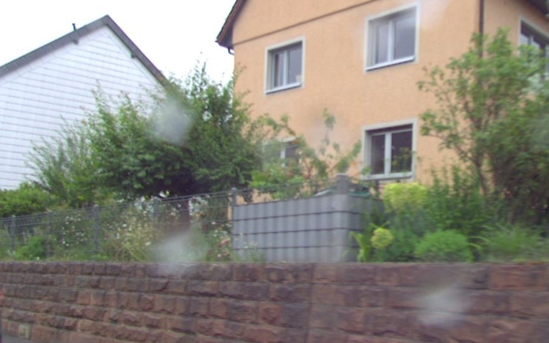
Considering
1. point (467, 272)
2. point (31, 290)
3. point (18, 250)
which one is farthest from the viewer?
point (18, 250)

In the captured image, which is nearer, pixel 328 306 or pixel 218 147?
pixel 328 306

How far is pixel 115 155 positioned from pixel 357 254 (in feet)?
25.1

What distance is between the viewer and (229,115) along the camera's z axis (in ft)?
46.4

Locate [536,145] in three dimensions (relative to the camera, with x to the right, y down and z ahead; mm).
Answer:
(3684, -354, 8686)

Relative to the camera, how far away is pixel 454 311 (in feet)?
17.6

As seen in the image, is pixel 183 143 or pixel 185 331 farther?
pixel 183 143

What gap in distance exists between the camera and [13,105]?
26.3m

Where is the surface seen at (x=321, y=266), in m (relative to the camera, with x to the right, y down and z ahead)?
(0.51, 0.99, 6.70)

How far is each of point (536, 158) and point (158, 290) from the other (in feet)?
18.4

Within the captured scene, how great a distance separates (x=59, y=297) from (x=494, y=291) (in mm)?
8329

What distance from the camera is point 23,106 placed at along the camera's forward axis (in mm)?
26478

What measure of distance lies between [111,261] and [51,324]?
1.44 metres

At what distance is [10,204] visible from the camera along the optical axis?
64.0 ft

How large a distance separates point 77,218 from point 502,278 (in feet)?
34.3

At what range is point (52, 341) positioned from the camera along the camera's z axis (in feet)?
36.4

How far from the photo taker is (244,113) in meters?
14.1

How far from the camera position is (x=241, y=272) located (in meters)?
7.60

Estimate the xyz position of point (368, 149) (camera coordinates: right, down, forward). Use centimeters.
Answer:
(247, -54, 1638)

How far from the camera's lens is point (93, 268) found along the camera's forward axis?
410 inches

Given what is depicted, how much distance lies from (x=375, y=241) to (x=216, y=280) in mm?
2070

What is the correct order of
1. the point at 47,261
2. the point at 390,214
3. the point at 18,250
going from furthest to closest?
the point at 18,250, the point at 47,261, the point at 390,214
